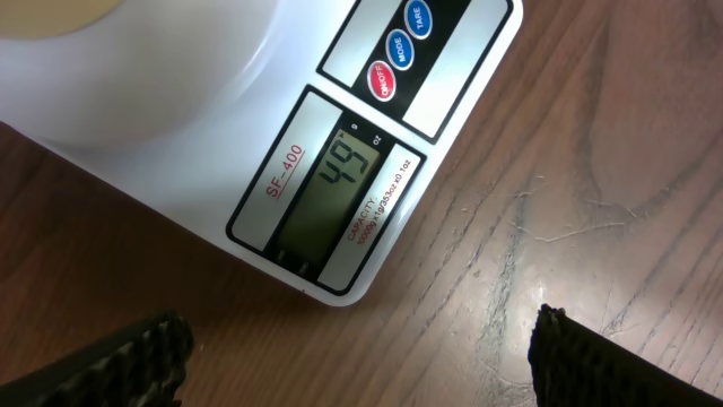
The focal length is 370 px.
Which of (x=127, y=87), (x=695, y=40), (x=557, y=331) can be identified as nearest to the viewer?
(x=557, y=331)

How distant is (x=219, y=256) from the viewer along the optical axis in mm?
168

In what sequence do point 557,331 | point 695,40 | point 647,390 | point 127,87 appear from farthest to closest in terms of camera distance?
point 695,40, point 127,87, point 557,331, point 647,390

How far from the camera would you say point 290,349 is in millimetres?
169

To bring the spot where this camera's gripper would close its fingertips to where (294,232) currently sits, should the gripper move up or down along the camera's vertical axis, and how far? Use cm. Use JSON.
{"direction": "up", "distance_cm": 2.2}

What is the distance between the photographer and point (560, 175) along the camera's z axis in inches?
6.57

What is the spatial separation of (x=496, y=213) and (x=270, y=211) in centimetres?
10.0

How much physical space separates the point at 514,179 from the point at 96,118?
169 millimetres

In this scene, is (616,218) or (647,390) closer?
(647,390)

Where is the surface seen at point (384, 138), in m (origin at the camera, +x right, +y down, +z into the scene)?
(0.008, -0.027, 0.148)

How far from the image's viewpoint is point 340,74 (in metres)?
0.144

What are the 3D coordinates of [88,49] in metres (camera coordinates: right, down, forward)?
(-0.096, -0.054, 0.126)

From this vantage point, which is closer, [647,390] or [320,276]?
[647,390]

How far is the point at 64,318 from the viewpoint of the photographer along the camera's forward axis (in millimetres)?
168

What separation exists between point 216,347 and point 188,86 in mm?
115

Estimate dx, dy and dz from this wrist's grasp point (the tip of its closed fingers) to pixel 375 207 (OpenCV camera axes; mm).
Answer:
(6, -32, 55)

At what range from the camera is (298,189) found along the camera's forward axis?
0.481ft

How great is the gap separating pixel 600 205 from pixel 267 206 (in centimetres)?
14.9

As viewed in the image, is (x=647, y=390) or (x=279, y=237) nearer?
(x=647, y=390)

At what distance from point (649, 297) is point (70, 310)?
268 mm

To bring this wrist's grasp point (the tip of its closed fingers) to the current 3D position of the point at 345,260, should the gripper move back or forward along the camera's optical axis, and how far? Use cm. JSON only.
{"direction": "forward", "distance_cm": 5.5}

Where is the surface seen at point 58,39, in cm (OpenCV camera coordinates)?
(-10.6, -5.7, 12.6)

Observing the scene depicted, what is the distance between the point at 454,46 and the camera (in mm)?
148

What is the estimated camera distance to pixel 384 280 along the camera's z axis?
0.168 m

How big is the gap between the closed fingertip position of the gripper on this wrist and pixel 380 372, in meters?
0.087

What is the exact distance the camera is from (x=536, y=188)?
0.167m

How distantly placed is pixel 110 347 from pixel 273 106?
0.322ft
